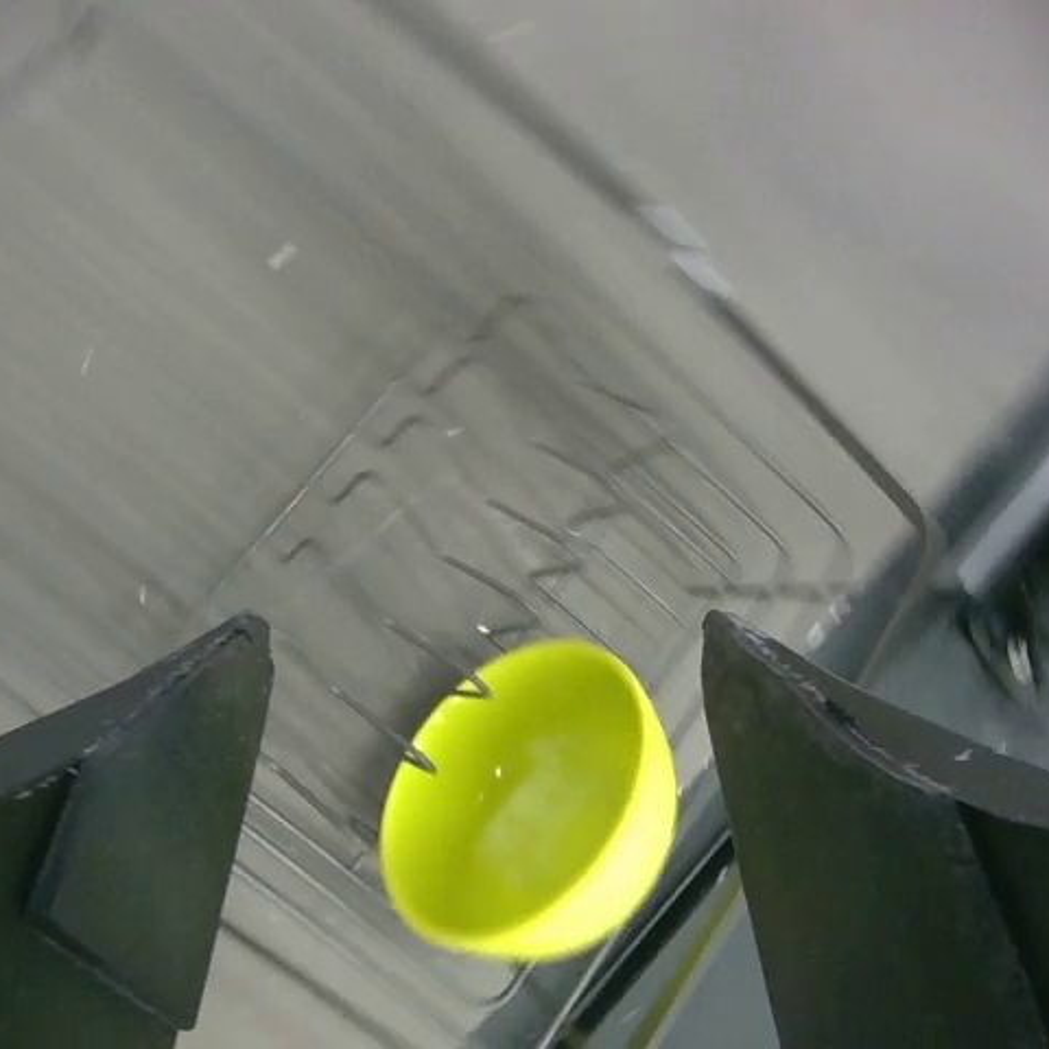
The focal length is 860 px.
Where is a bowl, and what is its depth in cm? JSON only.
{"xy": [532, 792], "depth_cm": 31.8}
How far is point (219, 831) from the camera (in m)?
0.122
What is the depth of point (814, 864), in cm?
9.6
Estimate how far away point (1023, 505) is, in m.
0.463
